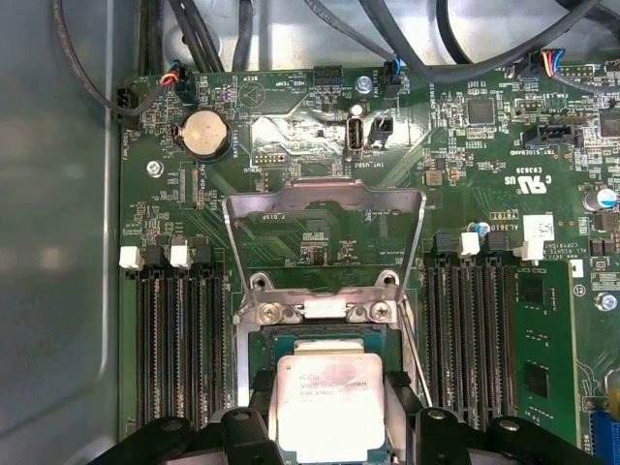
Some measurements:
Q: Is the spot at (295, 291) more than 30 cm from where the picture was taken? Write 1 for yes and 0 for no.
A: 0
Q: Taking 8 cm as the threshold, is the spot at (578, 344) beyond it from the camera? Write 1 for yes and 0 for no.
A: 1
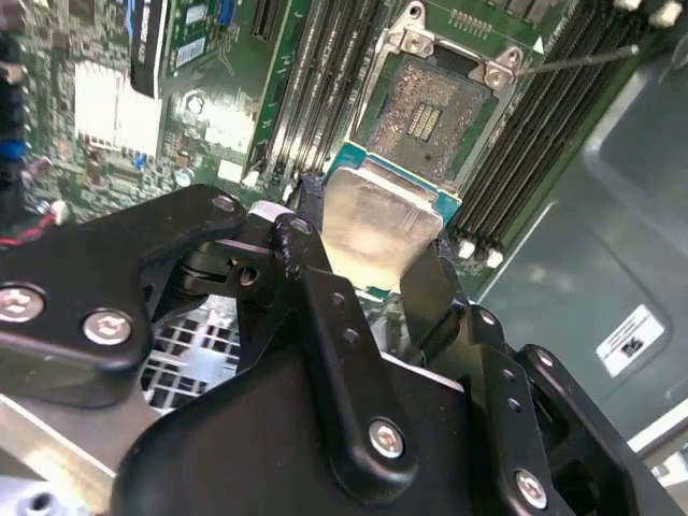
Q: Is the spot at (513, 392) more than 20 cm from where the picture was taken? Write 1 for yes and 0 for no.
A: 0
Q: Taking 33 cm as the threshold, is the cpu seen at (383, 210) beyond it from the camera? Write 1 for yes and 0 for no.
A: 0
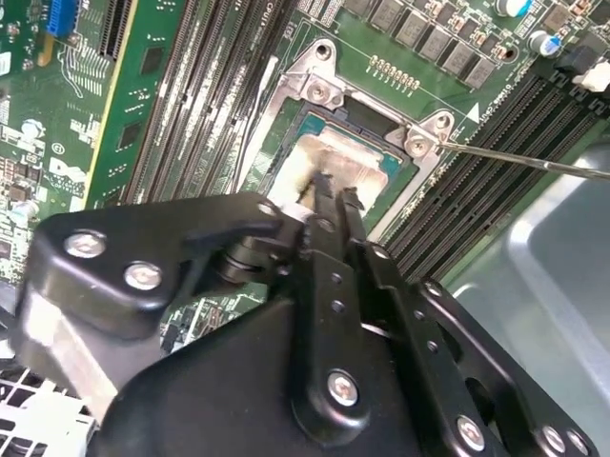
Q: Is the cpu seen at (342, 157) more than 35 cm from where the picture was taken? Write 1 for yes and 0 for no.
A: 0
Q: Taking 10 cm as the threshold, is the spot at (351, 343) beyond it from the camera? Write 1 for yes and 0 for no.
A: 0
